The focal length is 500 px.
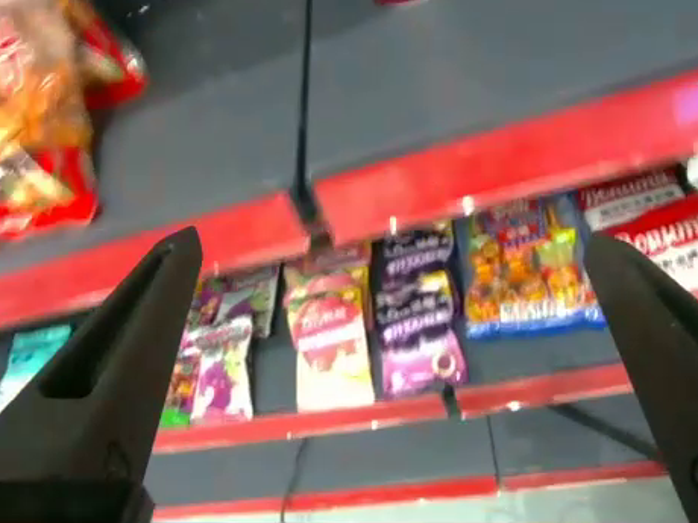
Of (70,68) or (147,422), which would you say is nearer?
(147,422)

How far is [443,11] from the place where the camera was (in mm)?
329

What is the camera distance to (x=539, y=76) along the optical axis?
262mm

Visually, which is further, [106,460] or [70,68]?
[70,68]

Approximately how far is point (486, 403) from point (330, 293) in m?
0.254

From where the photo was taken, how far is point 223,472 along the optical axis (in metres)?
1.081

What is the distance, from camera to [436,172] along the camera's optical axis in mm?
278

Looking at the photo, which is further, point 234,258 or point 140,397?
point 234,258

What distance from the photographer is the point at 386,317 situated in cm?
67.7

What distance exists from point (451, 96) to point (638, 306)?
206 mm

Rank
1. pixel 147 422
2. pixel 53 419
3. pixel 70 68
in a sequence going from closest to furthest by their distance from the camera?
pixel 53 419 < pixel 147 422 < pixel 70 68

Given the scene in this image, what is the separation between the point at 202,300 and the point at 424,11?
24.45 inches

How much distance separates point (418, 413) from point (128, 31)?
1.831ft

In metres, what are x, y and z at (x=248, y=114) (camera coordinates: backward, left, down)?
(-0.357, 0.072, -0.104)

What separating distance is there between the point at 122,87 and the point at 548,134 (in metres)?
0.379

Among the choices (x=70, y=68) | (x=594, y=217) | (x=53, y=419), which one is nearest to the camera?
(x=53, y=419)

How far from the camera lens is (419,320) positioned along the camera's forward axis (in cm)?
65.0

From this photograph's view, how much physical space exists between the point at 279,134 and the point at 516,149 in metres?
0.150

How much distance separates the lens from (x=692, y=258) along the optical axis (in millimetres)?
540

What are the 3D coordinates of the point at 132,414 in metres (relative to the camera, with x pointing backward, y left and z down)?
(-0.086, 0.038, 0.027)

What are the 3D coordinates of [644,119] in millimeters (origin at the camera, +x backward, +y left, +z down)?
(-246, -148, -71)

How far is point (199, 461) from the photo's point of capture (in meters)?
1.112

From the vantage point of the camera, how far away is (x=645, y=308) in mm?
98
